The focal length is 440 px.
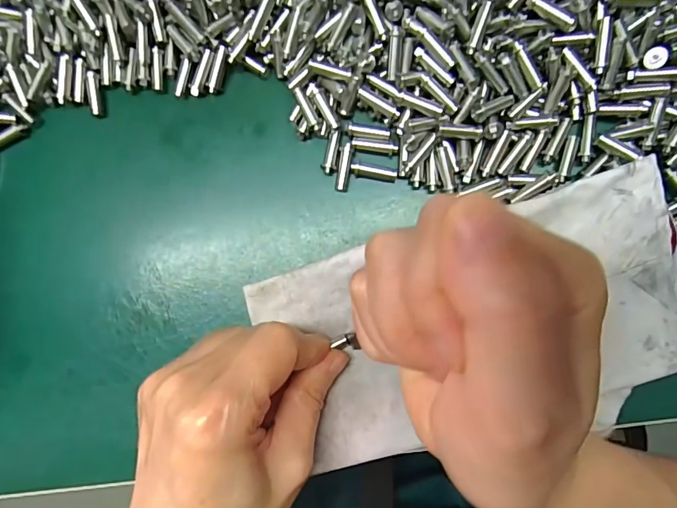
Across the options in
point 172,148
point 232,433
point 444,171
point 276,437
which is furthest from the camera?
point 172,148

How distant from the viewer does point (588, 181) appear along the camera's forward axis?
0.599 ft

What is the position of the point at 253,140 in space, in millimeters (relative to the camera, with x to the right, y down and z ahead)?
(-41, -54, 214)

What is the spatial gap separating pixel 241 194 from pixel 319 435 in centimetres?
11.8

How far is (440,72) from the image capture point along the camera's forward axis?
185mm

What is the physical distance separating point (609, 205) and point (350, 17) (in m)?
0.135

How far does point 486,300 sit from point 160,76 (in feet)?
0.642

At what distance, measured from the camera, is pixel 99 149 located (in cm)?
22.3

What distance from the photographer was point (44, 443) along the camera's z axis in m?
0.212

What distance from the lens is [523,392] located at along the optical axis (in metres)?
0.091

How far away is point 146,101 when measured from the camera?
0.218 meters

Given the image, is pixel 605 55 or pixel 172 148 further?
pixel 172 148

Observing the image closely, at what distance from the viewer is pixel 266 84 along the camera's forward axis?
21.2 cm

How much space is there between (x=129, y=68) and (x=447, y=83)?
0.492 feet

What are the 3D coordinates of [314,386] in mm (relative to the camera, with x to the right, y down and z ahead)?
(-10, 55, 183)

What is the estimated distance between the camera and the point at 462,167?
195mm

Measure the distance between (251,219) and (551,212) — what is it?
135 millimetres

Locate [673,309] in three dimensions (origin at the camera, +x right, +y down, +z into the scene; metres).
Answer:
(0.139, 0.023, 0.183)

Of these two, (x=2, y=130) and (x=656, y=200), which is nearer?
(x=656, y=200)

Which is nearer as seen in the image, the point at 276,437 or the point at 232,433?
the point at 232,433

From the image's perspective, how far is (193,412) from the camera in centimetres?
14.0

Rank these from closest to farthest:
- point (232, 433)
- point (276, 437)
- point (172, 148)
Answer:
point (232, 433) → point (276, 437) → point (172, 148)

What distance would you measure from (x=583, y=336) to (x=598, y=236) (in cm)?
10.6
